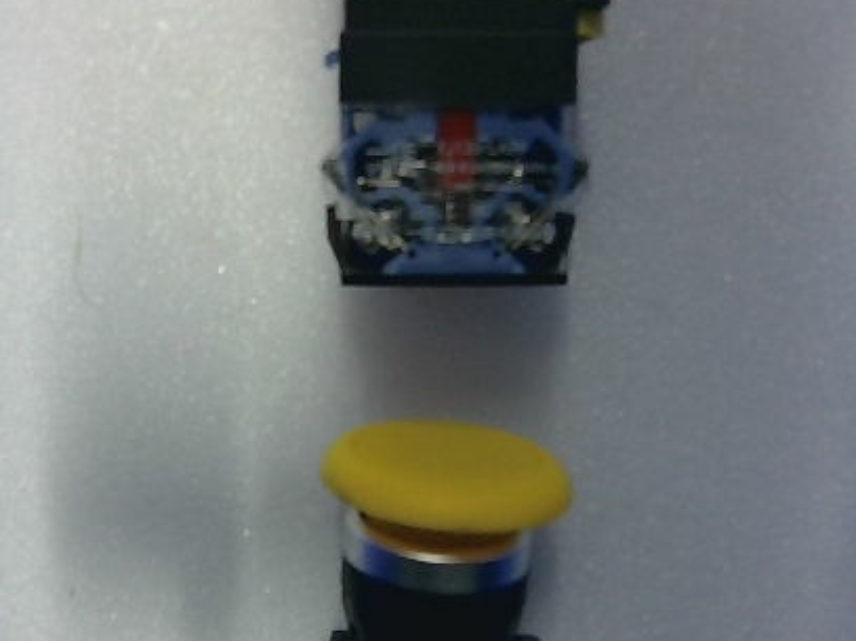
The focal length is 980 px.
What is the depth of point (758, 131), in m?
0.16
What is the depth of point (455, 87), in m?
0.13
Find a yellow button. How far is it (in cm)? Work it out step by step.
Position in the image: (421, 473)
Endpoints: (322, 463), (571, 490)
Size in pixels = √((571 − 322)² + (490 − 463)²) = 250 px
Actual size ≈ 3.9 cm
Distance = focal length × actual size ÷ size in pixels = 980 × 3.9 ÷ 250 = 15.3 cm
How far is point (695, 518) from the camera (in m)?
0.17
